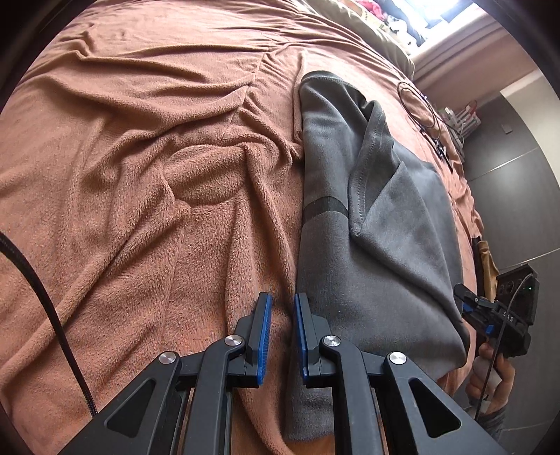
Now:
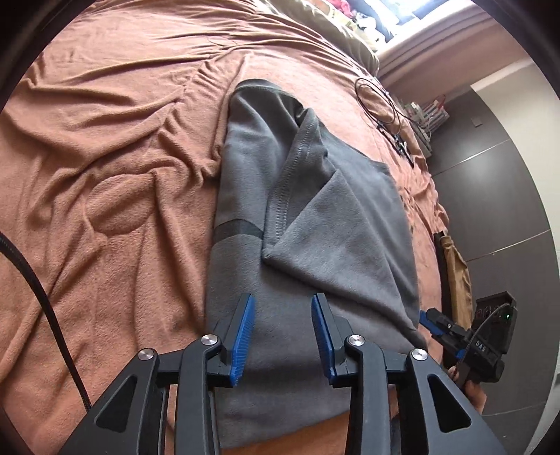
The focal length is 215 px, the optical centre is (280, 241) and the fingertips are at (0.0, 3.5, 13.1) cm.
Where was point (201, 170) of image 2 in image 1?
[291, 151]
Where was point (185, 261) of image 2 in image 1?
[283, 239]
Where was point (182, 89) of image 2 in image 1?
[253, 75]
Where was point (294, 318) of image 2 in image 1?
[377, 299]
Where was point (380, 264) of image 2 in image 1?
[438, 254]
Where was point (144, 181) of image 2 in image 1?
[234, 153]
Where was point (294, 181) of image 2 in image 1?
[370, 167]
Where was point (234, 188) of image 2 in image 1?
[320, 168]
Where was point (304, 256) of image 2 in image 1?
[384, 238]
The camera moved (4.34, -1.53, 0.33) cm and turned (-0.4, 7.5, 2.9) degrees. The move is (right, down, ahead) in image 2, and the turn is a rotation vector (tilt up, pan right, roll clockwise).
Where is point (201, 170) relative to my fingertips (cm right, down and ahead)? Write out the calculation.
In image 1: (291, 151)
Lens distortion: too large to triangulate
Depth by eye ~ 15.0 cm
Right of the camera ~ -6.0 cm
Down from the camera ~ -5.4 cm
Offset = (right, down, depth) - fingertips = (-6.0, -5.4, 15.0) - (0.0, 3.5, 13.1) = (-6.0, -8.9, 1.9) cm
If I closed now, would that point be between the fingertips? no
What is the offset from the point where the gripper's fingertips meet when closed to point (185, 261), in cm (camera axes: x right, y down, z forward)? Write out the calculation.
In image 1: (283, 239)
Lens distortion: too large to triangulate
Depth by eye ~ 12.5 cm
Right of the camera ~ -5.9 cm
Down from the camera ~ 1.3 cm
Offset = (right, down, depth) - fingertips = (-5.9, 1.3, 12.5) - (0.0, 3.5, 13.1) = (-5.9, -2.2, -0.6) cm
If I closed now, would that point be between the fingertips? no
